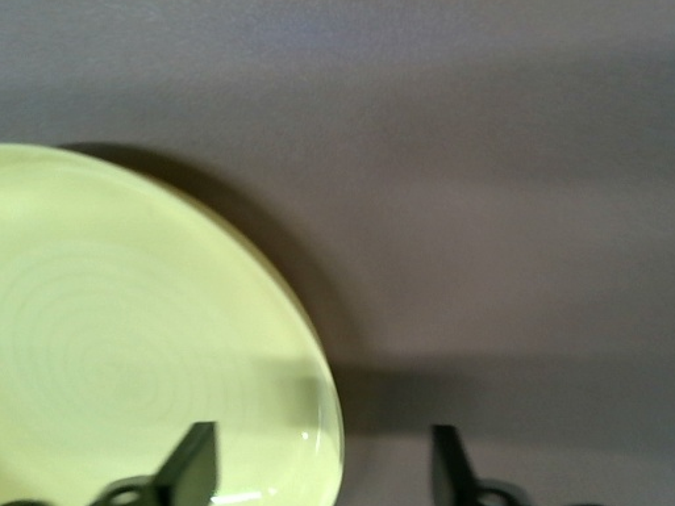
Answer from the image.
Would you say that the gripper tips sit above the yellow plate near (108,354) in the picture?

no

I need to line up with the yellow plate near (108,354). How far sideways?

left 8.3 cm

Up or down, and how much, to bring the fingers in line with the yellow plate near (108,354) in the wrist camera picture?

up 2.3 cm

